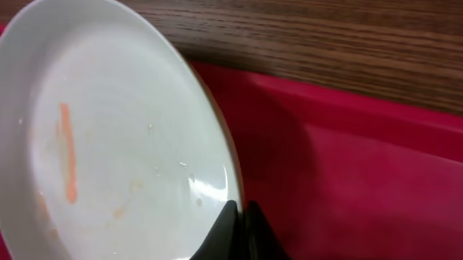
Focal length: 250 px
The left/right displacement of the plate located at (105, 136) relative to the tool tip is seven centimetres left.
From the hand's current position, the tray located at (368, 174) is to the right.
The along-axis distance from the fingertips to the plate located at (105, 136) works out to five centimetres.
